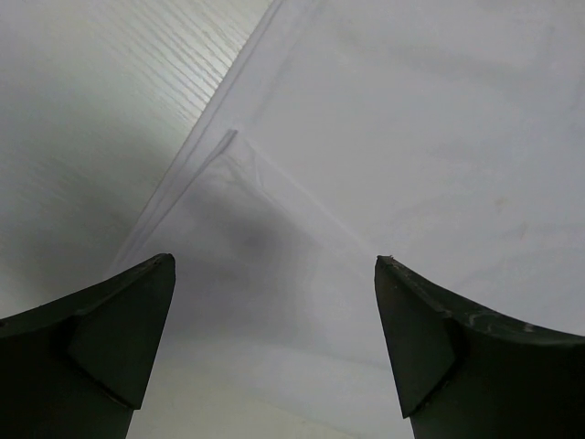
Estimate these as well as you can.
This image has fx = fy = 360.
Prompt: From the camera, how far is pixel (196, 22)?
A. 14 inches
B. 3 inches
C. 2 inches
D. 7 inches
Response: D

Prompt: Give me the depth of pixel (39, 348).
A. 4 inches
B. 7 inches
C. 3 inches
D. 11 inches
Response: C

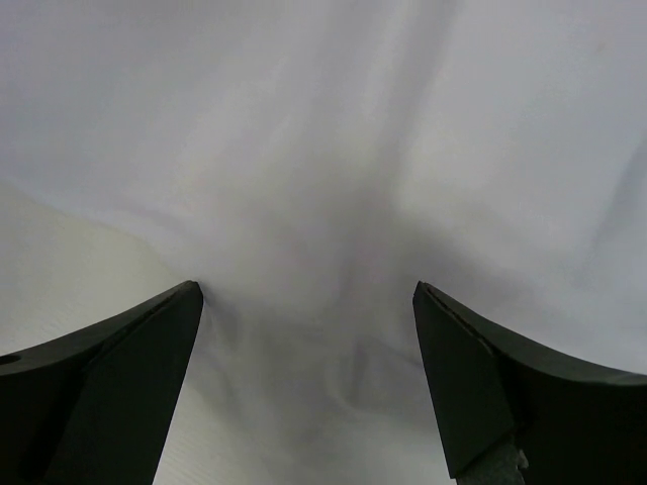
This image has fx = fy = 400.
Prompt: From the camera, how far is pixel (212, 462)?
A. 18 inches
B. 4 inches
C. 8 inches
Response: C

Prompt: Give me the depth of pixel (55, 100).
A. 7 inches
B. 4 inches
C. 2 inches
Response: A

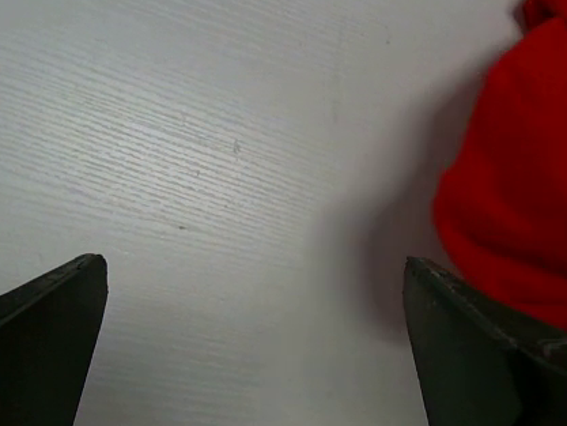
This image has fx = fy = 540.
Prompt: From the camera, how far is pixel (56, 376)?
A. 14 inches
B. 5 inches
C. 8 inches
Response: B

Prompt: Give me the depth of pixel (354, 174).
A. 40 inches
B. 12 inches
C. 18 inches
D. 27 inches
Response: B

